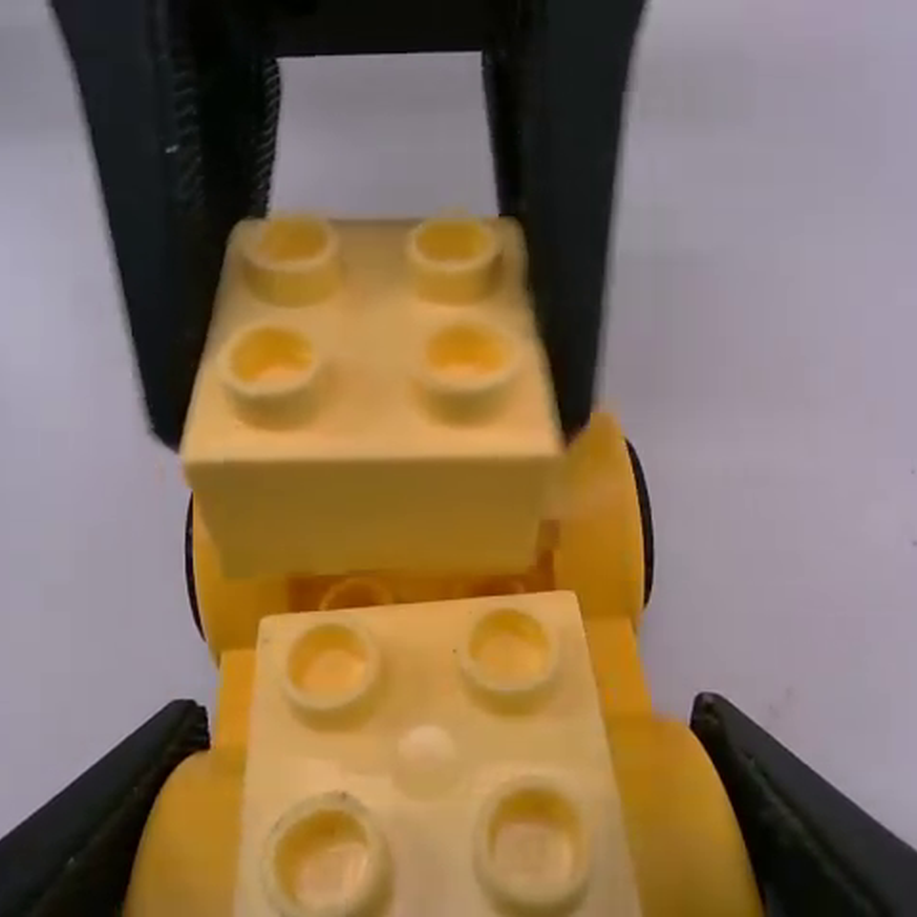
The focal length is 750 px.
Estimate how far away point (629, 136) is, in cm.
20.7
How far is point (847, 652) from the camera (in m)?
0.11
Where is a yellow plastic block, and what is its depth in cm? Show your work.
Pixel: (430, 778)
Edges: (251, 754), (608, 754)
Size in the image = 608 - 251 = 357 px
Actual size ≈ 3.1 cm
Distance = focal length × actual size / size in the image = 750 × 3.1 / 357 = 6.5 cm
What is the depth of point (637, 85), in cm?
22.6
